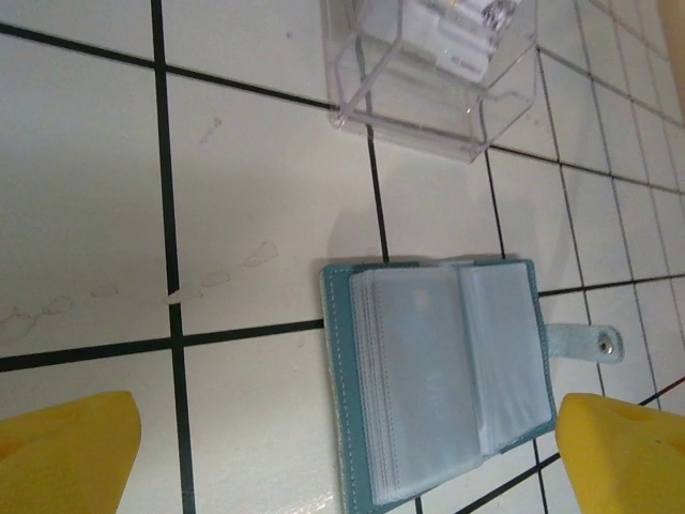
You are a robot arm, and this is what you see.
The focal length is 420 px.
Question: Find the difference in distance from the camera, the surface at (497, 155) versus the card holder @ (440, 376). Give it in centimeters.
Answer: The surface at (497, 155) sits 8.2 cm further back.

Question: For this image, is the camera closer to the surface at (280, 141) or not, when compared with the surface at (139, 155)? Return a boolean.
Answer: False

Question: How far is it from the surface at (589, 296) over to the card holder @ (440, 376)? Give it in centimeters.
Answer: Approximately 19.3 cm.

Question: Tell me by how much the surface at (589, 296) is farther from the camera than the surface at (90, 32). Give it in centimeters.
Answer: 18.1 cm behind.

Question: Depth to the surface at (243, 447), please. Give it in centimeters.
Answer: I'd say 14.9 cm.

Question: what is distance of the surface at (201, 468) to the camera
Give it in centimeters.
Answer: Maybe 13.9 cm.

